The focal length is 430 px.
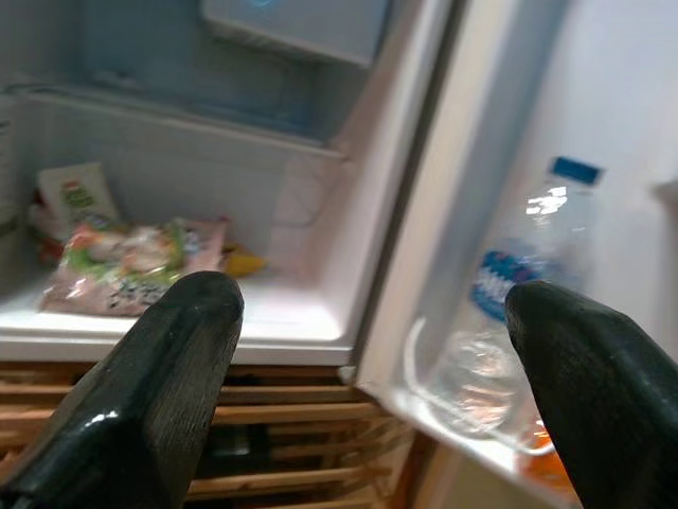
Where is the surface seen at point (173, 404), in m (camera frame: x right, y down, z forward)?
(-0.025, 0.022, 0.064)

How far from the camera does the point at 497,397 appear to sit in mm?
315

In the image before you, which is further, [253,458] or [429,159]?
[253,458]

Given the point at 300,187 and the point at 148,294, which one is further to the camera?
the point at 300,187

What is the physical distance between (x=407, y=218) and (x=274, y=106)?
40.4 cm

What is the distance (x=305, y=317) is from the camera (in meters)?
0.506

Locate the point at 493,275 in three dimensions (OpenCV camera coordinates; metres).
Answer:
(0.102, 0.011, 0.285)

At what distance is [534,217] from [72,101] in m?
0.431

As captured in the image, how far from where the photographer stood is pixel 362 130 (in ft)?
1.609

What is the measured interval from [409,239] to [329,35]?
0.785 ft

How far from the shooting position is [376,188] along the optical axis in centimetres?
44.4

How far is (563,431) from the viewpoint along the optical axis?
3.10 inches

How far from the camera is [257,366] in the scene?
1.521 feet

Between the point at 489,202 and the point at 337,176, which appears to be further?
the point at 337,176

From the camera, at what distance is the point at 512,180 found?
30.8 centimetres

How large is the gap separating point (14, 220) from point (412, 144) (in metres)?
0.411

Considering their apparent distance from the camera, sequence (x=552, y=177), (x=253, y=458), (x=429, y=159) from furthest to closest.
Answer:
(x=253, y=458) > (x=429, y=159) > (x=552, y=177)

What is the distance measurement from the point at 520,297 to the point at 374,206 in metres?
0.356

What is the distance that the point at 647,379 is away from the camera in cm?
6.1

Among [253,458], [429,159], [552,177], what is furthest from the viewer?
[253,458]

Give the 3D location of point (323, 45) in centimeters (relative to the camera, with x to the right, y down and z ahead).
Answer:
(-1.9, -22.7, 45.1)

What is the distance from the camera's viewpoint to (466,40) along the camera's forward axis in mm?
325

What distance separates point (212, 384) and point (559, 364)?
0.065 metres
